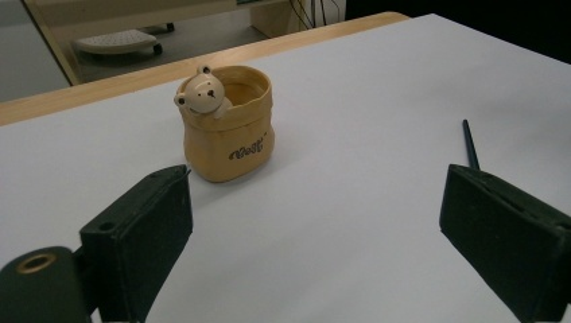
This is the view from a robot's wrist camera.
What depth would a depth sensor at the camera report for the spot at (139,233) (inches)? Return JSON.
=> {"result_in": 2.6}
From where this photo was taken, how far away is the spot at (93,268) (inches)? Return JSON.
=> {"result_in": 2.4}
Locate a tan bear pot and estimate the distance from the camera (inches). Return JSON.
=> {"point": [224, 124], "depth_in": 8.8}
